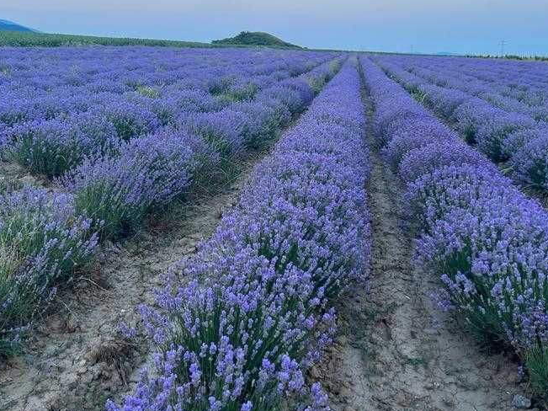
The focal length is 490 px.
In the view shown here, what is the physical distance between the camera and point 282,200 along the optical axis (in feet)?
10.4

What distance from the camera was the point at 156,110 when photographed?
6993 mm

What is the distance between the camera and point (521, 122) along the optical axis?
23.1ft

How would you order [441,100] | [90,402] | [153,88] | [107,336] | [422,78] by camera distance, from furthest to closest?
1. [422,78]
2. [441,100]
3. [153,88]
4. [107,336]
5. [90,402]

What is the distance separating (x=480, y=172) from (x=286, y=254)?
236cm

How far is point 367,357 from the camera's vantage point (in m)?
2.73

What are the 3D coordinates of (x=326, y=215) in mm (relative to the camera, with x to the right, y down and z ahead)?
(346, 59, 3216)

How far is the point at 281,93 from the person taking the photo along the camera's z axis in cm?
1002

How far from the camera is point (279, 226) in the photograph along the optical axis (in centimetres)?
290

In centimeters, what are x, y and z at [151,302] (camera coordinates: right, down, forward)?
(-74, 58, 304)

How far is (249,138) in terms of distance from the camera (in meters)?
6.85

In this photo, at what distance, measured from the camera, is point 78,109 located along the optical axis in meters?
7.11

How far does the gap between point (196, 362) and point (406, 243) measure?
2.92 meters

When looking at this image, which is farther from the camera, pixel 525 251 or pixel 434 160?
pixel 434 160

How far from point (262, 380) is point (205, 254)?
1.08 meters

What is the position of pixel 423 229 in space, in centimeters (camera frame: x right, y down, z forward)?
(128, 20, 415)

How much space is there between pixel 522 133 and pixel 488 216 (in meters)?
3.86

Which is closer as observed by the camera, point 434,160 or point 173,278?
point 173,278

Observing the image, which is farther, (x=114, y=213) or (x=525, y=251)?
(x=114, y=213)

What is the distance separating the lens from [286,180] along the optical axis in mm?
3798

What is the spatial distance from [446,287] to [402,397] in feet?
3.52

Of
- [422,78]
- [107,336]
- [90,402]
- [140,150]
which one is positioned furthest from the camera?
[422,78]

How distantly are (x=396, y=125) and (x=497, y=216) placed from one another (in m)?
4.44
